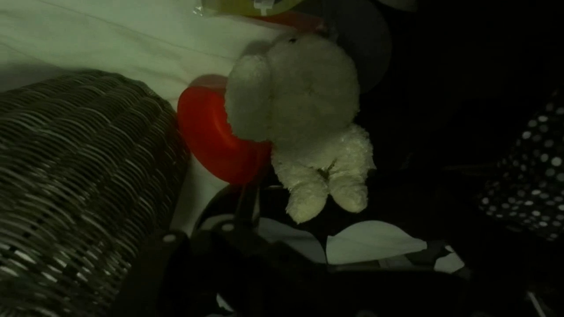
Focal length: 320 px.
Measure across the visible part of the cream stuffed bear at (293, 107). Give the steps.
True size: about 17.2 cm
Edge pixels: (279, 39), (317, 214)
Apparent size = sqrt((317 - 279)^2 + (214 - 39)^2) = 179 px
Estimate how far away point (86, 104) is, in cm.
29.4
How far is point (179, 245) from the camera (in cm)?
10.3
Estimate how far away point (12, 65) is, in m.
0.388
